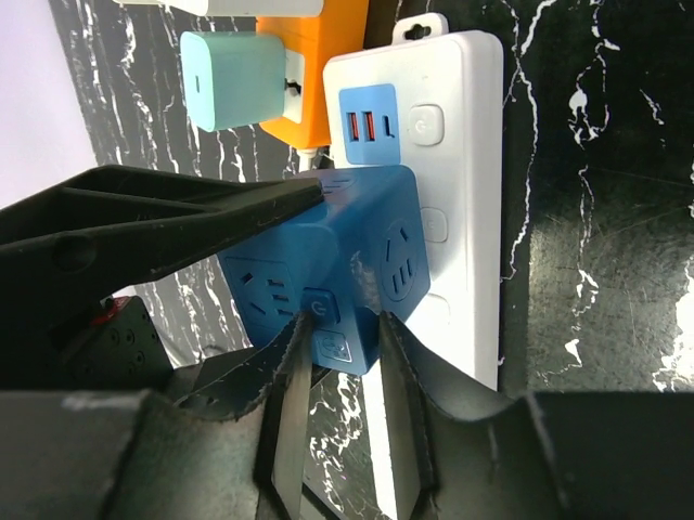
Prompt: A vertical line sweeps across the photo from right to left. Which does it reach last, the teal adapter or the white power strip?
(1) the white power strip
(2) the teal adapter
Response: (2)

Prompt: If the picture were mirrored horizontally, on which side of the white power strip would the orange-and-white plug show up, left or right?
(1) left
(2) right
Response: (2)

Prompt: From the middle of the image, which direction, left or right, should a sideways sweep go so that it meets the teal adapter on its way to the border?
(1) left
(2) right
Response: (1)

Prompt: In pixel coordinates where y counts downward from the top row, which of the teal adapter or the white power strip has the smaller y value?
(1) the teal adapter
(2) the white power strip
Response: (1)

